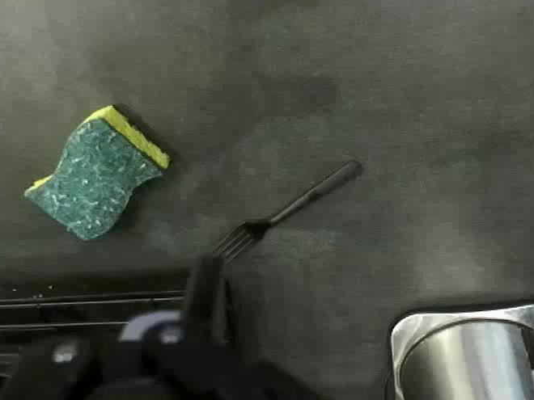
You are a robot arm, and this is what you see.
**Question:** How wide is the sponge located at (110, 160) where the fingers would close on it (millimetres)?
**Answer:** It measures about 68 millimetres.

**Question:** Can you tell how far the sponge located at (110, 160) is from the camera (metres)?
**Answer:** It's roughly 0.491 metres from the lens.

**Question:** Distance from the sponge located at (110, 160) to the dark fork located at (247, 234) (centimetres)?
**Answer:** That's roughly 13.9 centimetres.

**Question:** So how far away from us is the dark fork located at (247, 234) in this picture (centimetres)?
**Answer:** It's about 54.7 centimetres away.

